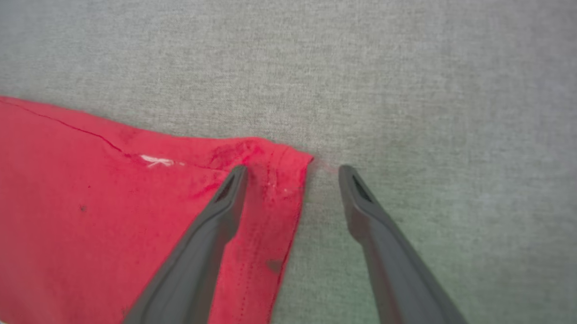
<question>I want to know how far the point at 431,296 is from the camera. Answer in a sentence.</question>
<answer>It's roughly 0.056 m from the lens.</answer>
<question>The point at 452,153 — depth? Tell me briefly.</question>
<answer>Roughly 0.105 m from the viewpoint.</answer>
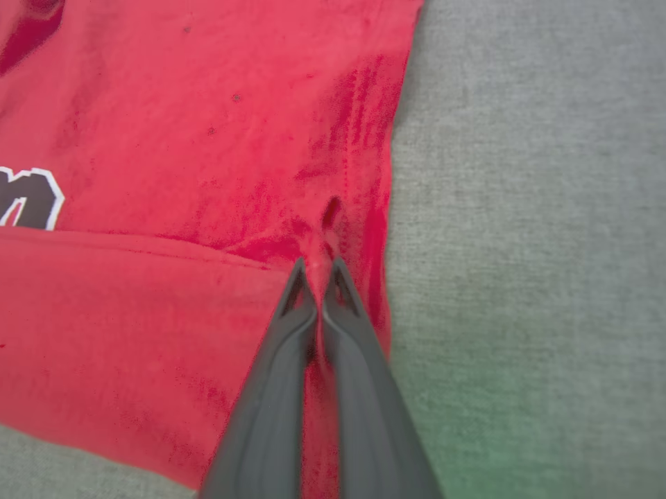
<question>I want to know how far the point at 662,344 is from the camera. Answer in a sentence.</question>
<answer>It's roughly 0.098 m from the lens.</answer>
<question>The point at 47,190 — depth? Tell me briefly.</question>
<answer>Roughly 0.140 m from the viewpoint.</answer>
